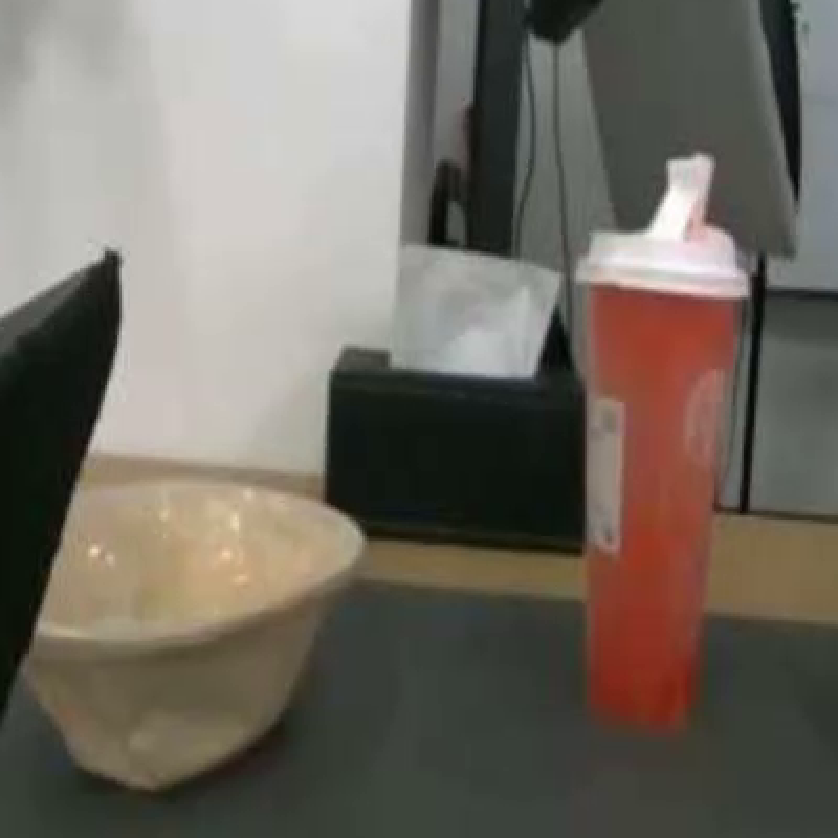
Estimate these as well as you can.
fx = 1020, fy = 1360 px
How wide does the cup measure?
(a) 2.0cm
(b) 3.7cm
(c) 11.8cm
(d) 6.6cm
(d)
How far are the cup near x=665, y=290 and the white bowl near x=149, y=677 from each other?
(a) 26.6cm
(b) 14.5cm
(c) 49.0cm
(a)
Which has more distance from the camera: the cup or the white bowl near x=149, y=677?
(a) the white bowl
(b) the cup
(b)
